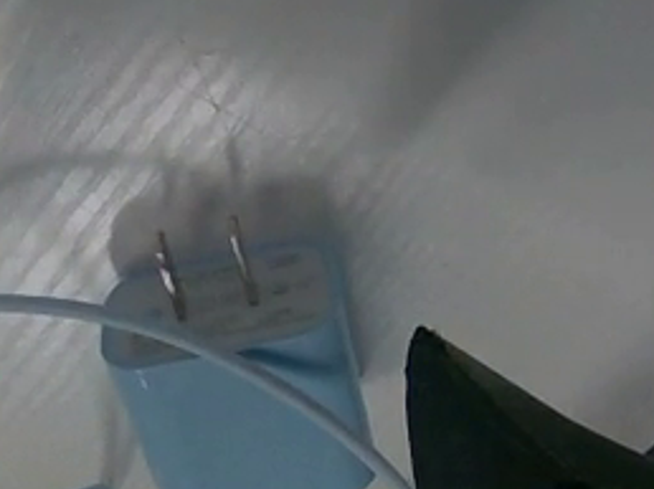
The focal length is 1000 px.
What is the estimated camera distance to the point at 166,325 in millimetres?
167

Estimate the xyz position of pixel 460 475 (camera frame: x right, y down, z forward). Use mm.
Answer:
(15, 27, 121)

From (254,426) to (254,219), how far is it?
38 millimetres

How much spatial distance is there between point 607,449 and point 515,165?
0.291ft

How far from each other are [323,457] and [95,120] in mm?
73

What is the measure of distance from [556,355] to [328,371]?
2.42 inches

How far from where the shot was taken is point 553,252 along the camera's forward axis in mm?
197

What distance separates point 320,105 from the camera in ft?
0.564

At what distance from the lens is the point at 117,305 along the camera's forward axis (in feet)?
0.603

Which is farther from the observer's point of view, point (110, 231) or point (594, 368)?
point (594, 368)

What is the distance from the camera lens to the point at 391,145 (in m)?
0.178

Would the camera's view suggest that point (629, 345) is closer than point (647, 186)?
No

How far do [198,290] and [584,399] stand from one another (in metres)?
0.092

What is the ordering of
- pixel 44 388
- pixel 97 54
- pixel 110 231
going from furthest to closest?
pixel 44 388 → pixel 110 231 → pixel 97 54

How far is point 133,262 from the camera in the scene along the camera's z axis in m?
0.186

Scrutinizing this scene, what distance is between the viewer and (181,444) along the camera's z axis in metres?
0.178

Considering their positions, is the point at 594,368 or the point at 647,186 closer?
the point at 647,186

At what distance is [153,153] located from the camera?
0.567ft

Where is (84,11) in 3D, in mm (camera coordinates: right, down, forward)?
(-39, -37, 156)

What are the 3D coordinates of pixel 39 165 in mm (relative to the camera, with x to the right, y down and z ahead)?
(-51, -14, 171)

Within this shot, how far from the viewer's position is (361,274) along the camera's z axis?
0.195 m

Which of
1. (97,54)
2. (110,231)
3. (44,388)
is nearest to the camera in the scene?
(97,54)
